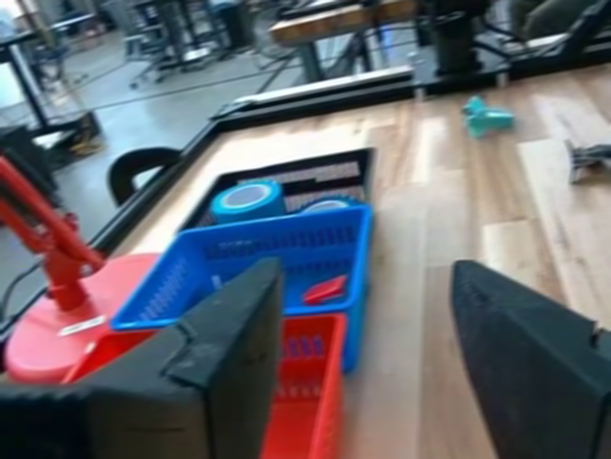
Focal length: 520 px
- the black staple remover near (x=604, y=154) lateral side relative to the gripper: right
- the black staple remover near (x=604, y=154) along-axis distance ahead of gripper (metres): 0.33
